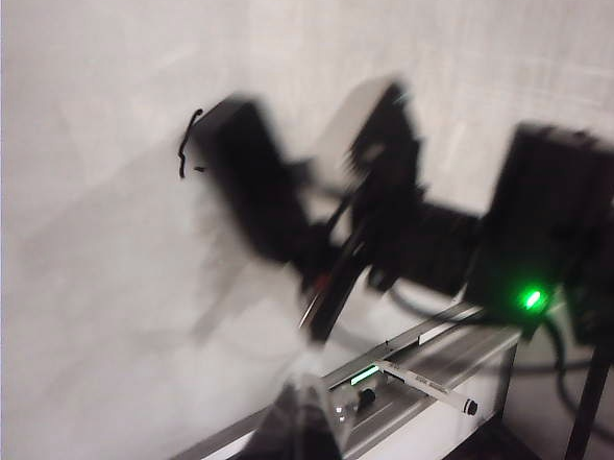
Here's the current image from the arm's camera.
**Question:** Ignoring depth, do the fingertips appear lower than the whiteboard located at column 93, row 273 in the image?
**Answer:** yes

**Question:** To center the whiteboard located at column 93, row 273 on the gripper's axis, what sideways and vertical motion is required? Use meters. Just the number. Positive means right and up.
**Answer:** (-0.155, -0.107)

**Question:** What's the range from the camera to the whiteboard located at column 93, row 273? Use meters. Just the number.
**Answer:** 0.311

